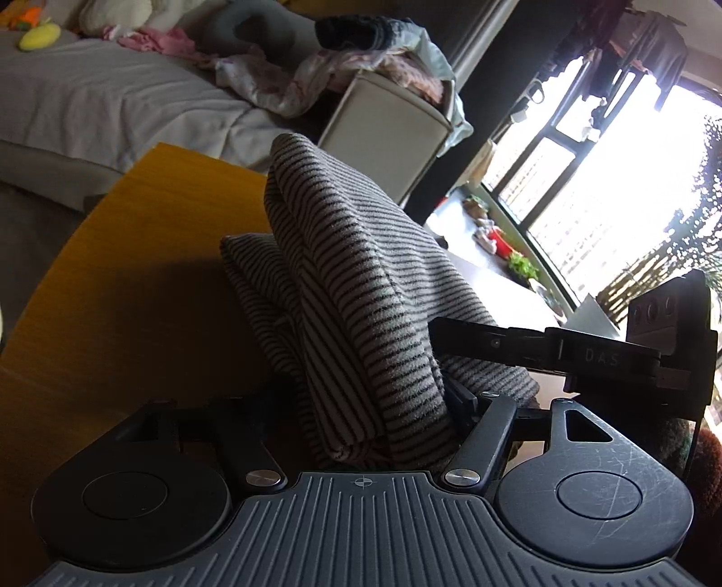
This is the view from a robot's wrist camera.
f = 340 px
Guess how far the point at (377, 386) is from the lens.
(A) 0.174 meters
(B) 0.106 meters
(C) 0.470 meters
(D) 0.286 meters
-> (B)
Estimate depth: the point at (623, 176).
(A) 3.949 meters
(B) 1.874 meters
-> (B)
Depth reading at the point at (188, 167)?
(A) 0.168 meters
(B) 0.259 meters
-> (B)
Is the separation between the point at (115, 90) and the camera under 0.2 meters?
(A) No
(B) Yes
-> (A)
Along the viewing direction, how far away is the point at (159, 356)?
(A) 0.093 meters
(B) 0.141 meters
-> (B)
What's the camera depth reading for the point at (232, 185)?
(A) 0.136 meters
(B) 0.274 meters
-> (B)
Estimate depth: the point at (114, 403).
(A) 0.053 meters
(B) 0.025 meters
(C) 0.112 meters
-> (C)
